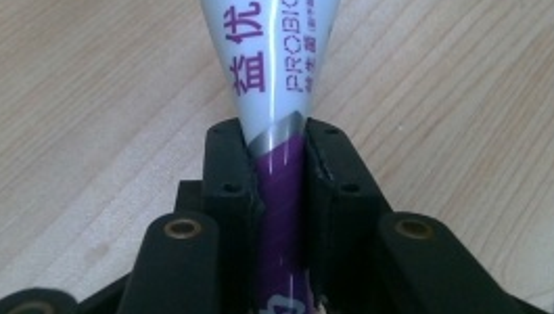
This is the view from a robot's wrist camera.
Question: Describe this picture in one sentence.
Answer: A black gripper holds a white and purple tube-shaped package with Chinese characters on it, above a light wood-grain surface.

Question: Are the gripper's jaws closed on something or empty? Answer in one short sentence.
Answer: The jaws are closed on something.

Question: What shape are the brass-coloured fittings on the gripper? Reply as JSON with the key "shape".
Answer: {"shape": "round"}

Question: Camera-to-tube at (x=281, y=38) range? Tell me briefly.
Answer: The tube at (x=281, y=38) is at a depth of 8.6 cm.

Question: I need to know if the spot at (x=197, y=252) is closer than 10 cm to the camera. (yes/no)
Answer: yes

Question: How far off is the spot at (x=287, y=120) from whoever took this picture? Use a full sentence.
Answer: The camera sees the spot at (x=287, y=120) at a depth of 9.0 cm.

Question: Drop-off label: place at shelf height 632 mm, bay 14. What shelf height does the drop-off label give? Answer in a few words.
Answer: 632 mm

